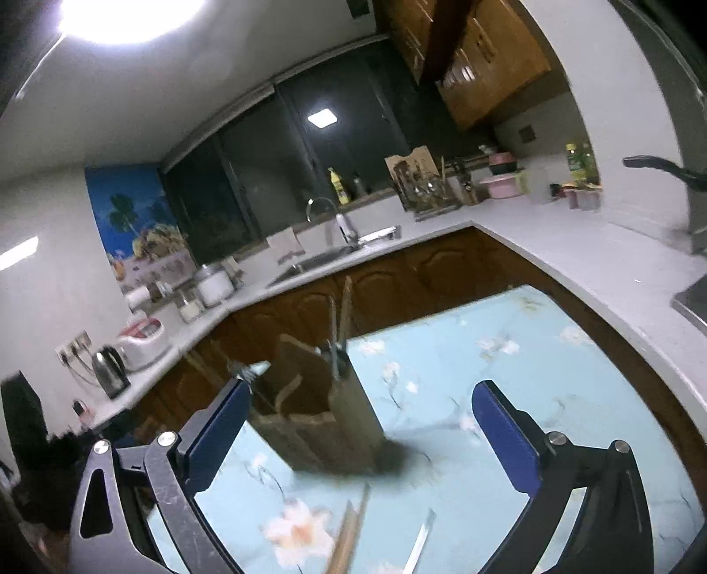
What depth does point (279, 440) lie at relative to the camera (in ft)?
1.01

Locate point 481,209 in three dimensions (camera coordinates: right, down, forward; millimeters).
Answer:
(632, -478, 1246)

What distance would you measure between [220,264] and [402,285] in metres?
1.35

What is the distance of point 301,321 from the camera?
1.47 metres

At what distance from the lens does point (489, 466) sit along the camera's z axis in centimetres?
23.8

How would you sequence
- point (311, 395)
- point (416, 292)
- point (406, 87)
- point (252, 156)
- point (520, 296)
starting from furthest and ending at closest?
point (252, 156), point (406, 87), point (416, 292), point (520, 296), point (311, 395)

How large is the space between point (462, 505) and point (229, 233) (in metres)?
2.37

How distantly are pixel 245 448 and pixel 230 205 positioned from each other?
2.10 meters

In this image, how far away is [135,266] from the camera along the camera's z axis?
1507mm

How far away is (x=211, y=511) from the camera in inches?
11.18

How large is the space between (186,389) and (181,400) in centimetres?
6.6

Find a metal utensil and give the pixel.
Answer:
(420, 548)

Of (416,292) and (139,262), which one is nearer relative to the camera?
(416,292)

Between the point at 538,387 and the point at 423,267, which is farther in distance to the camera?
the point at 423,267

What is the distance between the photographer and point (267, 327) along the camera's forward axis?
152.5 cm

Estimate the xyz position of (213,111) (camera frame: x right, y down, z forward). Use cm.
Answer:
(-118.8, -155.6, 157.0)

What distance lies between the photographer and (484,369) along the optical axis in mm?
383

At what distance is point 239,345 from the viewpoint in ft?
5.00
